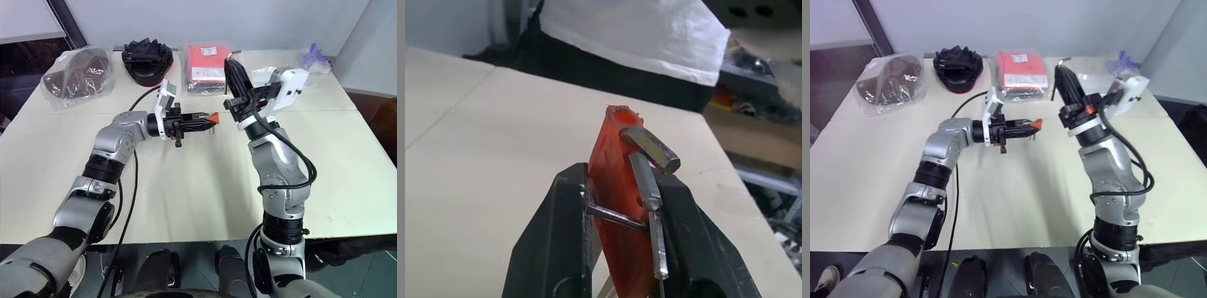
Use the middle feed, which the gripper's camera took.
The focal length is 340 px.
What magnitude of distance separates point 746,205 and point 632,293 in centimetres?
37.8

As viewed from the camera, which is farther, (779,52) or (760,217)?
(760,217)

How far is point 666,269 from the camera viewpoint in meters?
0.063

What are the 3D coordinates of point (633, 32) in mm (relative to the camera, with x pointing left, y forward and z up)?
(-56, 641, 219)

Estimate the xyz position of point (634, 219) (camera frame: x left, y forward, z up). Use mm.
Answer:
(-6, 73, -15)

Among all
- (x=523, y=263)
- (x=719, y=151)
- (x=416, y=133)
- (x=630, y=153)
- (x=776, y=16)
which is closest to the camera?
(x=523, y=263)

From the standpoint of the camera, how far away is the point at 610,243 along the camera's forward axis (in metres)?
0.082

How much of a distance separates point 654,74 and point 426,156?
47.8 centimetres

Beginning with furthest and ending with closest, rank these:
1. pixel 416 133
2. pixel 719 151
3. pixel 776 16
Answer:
pixel 719 151 → pixel 416 133 → pixel 776 16

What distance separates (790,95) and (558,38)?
574 millimetres

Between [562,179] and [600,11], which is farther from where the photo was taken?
[600,11]

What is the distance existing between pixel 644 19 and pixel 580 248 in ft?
2.064

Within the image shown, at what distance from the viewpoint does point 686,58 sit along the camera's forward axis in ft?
2.163

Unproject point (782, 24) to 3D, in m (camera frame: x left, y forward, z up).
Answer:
(-0.063, 0.122, 0.044)

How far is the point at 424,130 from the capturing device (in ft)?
1.171

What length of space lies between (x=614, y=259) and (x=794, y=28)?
0.104 m

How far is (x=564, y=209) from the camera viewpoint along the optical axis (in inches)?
2.70

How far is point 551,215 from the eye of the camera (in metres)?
0.068

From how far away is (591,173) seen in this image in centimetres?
10.3

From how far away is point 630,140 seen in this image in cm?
9.2

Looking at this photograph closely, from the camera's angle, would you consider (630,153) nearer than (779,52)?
Yes

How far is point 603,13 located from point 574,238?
0.630 meters

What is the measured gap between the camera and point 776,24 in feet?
0.401
